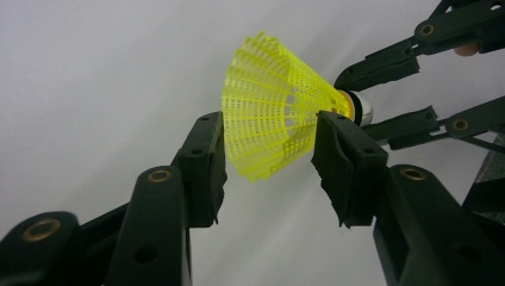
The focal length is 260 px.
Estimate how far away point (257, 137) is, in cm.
12.6
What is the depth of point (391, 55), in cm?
12.9
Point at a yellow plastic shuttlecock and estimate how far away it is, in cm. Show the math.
Location: (278, 92)
Endpoints: (235, 55), (306, 151)
Size in pixels = √((306 - 235)² + (151 - 55)²) = 119 px
Real size ≈ 5.8 cm
Depth = focal length · real size / size in pixels = 260 · 5.8 / 119 = 12.7 cm
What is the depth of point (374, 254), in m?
0.200
